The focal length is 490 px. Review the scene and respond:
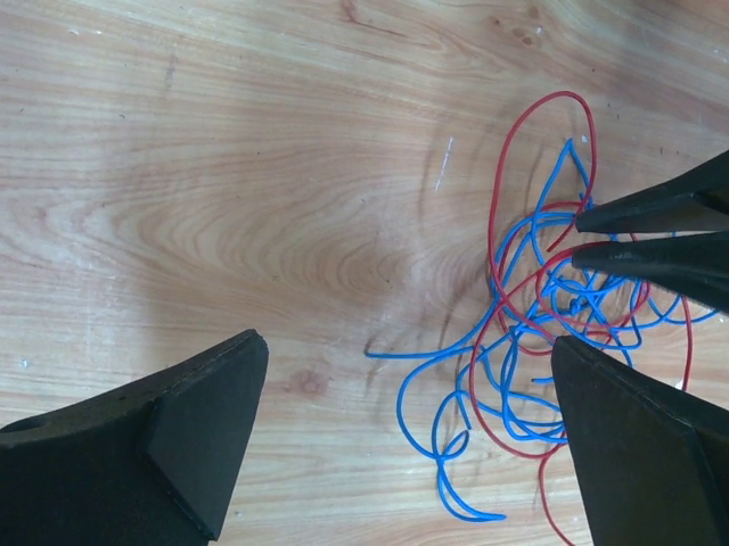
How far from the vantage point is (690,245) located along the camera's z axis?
0.460 feet

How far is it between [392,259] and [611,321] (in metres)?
0.125

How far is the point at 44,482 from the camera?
2.49 inches

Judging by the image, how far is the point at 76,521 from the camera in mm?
70

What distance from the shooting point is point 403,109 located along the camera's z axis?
0.621 ft

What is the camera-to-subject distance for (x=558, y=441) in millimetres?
240

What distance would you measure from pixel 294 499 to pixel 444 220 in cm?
13.4

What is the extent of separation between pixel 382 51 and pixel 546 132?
0.261ft

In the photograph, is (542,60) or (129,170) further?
(542,60)

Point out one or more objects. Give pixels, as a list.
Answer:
- cables (541, 307)

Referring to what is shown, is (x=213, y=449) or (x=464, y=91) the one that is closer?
(x=213, y=449)

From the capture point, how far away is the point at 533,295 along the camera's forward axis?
0.730ft

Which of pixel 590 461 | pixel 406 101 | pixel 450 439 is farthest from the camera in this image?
pixel 450 439

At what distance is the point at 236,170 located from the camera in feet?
0.582

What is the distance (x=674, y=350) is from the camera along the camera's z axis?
0.848 ft

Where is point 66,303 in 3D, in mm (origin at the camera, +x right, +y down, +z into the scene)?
(-98, 10, 171)

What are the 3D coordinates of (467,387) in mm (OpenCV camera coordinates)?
(48, 53, 224)

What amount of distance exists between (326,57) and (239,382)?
117mm
